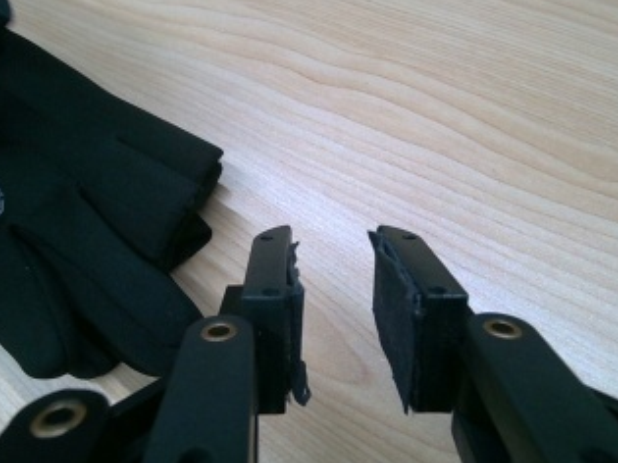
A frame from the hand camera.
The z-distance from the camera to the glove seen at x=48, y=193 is 161 millimetres.
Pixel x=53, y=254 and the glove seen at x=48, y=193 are 25 millimetres apart.
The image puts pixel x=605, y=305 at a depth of 152 millimetres.
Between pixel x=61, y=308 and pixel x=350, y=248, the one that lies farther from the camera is pixel x=350, y=248.
